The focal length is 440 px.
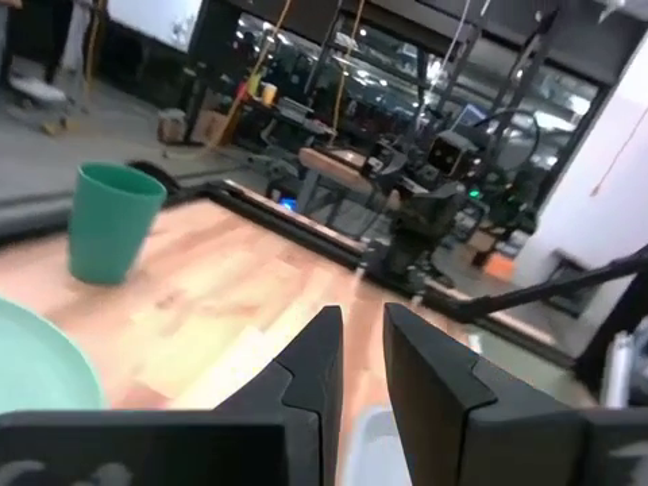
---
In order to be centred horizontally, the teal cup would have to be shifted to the right.
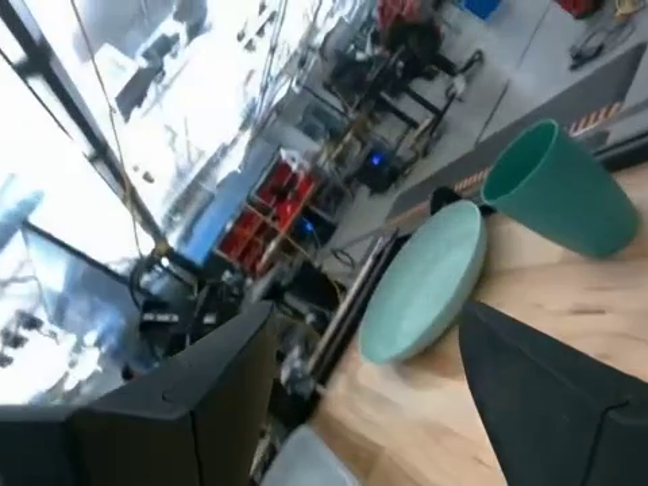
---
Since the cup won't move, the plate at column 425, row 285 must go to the right in the image to meet it.
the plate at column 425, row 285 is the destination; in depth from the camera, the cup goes farther
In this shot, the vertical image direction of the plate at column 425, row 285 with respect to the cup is down.
